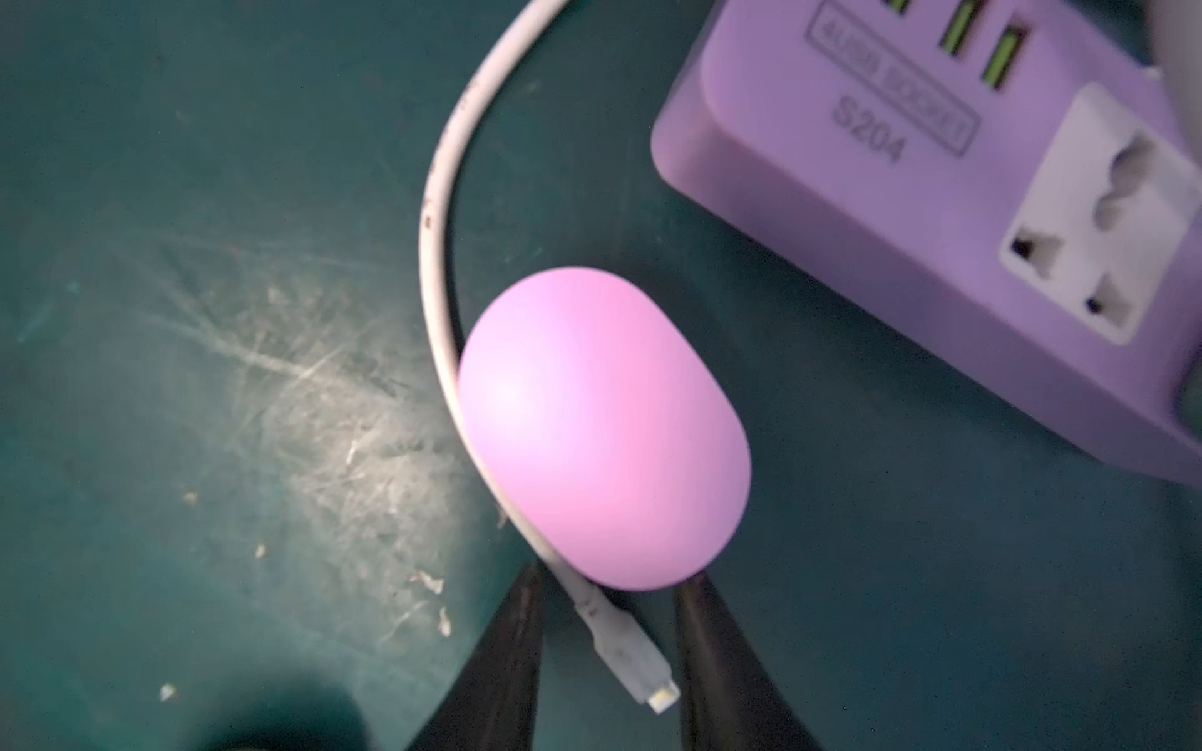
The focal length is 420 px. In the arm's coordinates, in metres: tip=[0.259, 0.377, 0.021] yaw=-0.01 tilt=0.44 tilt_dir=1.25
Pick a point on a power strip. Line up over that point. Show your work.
Power strip: at (945, 149)
Spot straight below the gripper: (600, 577)
Gap right in the picture ~ 0.058 m
Gap up in the picture ~ 0.085 m
Picture right, in the arm's axes = (cos(yaw), sin(yaw)) = (cos(-0.01), sin(-0.01)) = (1.000, -0.010)
Picture up, in the arm's axes = (-sin(yaw), cos(yaw)) = (0.010, 1.000)
Move = gap right * picture right + gap up * picture up = 0.058 * (1.000, -0.010) + 0.085 * (0.010, 1.000) = (0.059, 0.084) m
Goal = tip + move = (0.259, 0.377) + (0.059, 0.084) = (0.318, 0.461) m
Distance to move = sqrt(0.059**2 + 0.084**2) = 0.103 m
Lined up already (within 0.02 m)? 0.103 >= 0.02, so no
